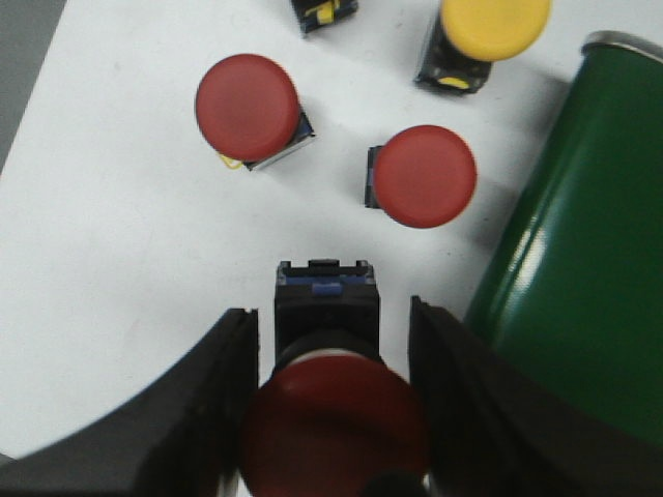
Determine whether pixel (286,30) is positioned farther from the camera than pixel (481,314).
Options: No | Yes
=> Yes
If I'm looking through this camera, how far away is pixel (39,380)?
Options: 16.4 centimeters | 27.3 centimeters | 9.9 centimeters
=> 27.3 centimeters
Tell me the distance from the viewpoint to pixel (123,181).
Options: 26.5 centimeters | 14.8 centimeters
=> 26.5 centimeters
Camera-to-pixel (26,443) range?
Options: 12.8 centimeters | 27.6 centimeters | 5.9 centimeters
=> 27.6 centimeters
